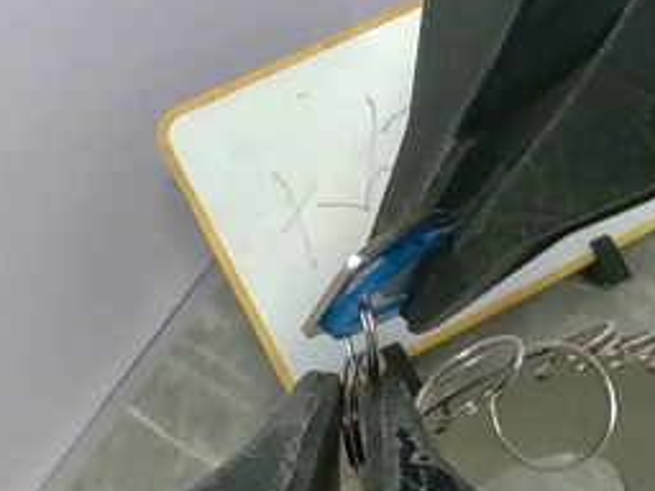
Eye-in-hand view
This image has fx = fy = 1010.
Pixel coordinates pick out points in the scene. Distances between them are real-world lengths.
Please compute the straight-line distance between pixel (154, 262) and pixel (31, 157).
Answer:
roughly 13 cm
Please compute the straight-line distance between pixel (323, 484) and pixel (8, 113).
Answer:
roughly 55 cm
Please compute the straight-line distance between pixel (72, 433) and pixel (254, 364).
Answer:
roughly 13 cm
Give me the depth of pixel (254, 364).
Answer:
roughly 66 cm
